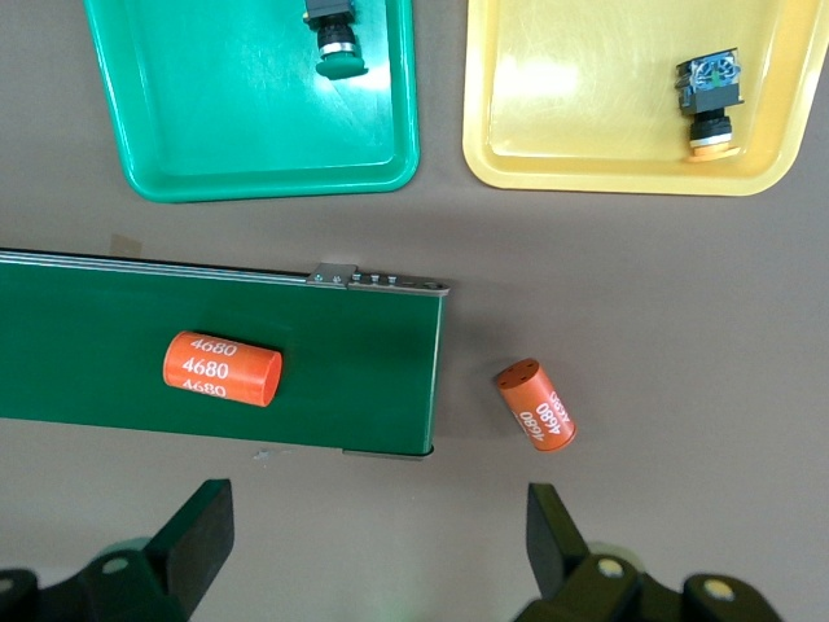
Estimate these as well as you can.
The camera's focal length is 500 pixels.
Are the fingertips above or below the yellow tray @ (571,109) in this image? below
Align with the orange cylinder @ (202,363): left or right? left
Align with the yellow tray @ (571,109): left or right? right
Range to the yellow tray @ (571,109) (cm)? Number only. 41.4
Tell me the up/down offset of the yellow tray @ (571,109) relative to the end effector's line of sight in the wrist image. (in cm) up 19.8
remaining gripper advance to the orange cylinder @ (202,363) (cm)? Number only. 24.3
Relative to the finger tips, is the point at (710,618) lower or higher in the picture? lower
